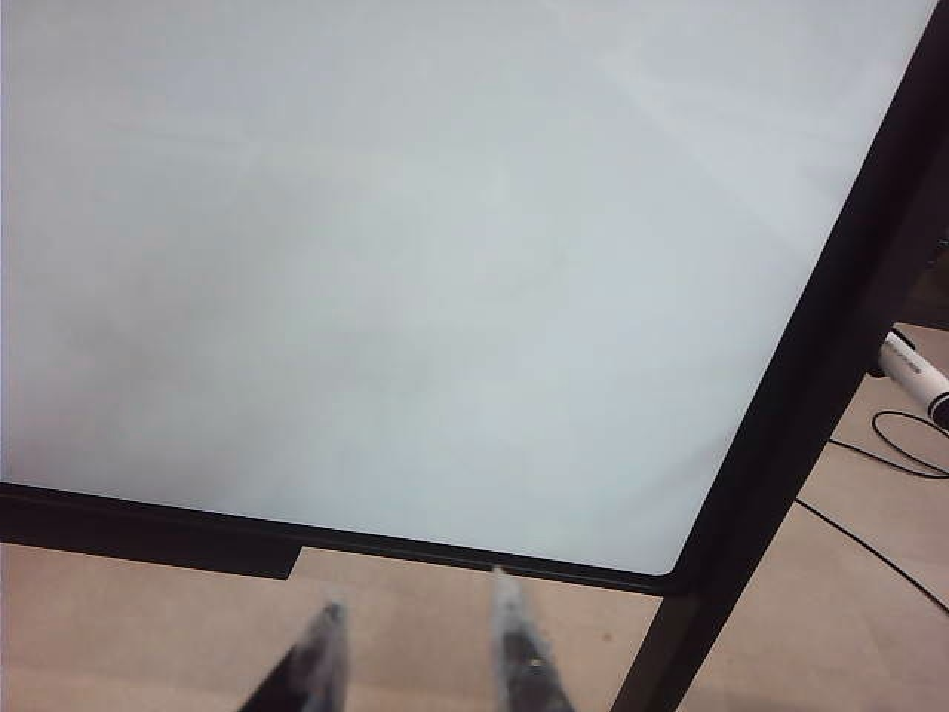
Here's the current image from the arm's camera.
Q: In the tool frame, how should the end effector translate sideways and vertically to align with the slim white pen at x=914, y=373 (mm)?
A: Move 181 mm right and 69 mm down.
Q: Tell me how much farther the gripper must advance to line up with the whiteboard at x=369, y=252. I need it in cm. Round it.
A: Roughly 21 cm ahead of the tips.
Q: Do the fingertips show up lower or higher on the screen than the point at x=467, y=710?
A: The fingertips are higher in the image.
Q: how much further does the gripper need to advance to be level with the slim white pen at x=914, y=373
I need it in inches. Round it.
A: It's 7 in.
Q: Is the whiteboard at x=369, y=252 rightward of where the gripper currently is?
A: No
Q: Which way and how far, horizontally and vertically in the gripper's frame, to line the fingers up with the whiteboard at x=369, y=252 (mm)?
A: Shift 44 mm left and 32 mm down.
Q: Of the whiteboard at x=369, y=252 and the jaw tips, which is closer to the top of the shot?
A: The whiteboard at x=369, y=252 is closer to the top edge than the jaw tips.
